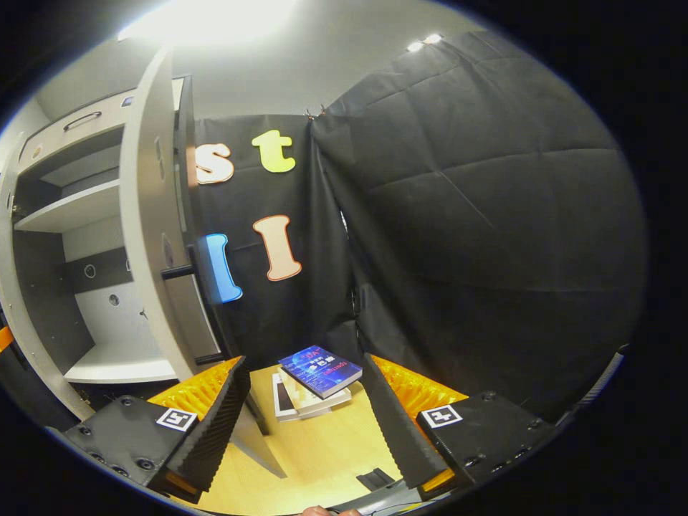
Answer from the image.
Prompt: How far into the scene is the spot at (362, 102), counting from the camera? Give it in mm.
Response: Approximately 734 millimeters.

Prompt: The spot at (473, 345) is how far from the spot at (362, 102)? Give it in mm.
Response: About 1089 millimeters apart.

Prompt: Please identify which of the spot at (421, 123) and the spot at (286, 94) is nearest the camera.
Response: It's the spot at (421, 123).

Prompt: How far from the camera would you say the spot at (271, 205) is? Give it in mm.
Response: That's 947 millimeters.

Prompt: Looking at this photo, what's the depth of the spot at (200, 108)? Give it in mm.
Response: I'd estimate 750 millimeters.

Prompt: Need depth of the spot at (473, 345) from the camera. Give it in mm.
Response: Around 616 millimeters.

